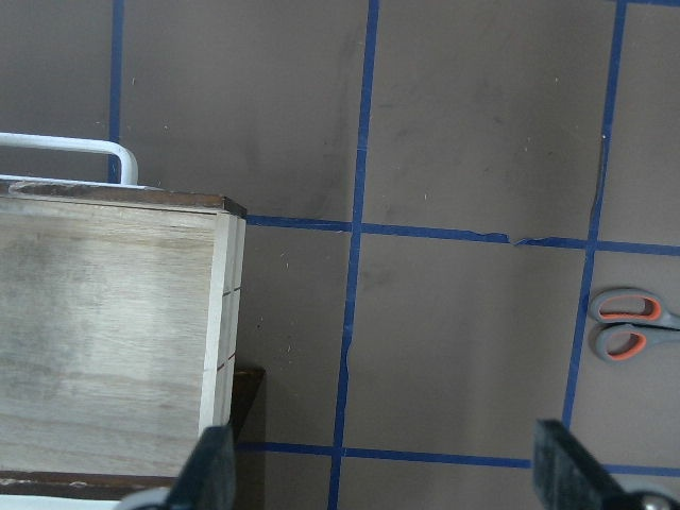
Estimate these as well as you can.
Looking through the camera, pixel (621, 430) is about 21 in away.
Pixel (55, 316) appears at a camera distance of 15 in.
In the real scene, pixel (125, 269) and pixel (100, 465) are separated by 6 in, point to point.
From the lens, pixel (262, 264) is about 20 in away.
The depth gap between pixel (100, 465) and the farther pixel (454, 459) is 6 in.
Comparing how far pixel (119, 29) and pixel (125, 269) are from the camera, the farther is pixel (119, 29).
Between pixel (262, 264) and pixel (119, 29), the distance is 10 in.
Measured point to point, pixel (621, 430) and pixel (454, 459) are 7 in apart.
